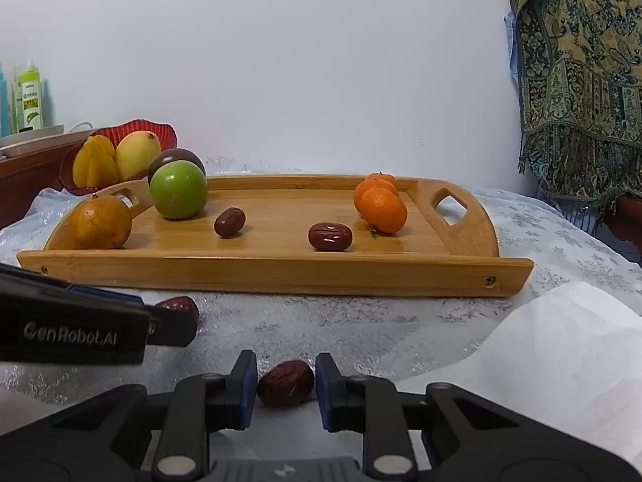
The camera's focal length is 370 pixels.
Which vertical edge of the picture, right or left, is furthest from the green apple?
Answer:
right
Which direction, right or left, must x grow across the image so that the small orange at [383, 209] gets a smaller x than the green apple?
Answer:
left
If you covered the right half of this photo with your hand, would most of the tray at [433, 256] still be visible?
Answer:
no
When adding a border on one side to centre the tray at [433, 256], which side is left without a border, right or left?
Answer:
left
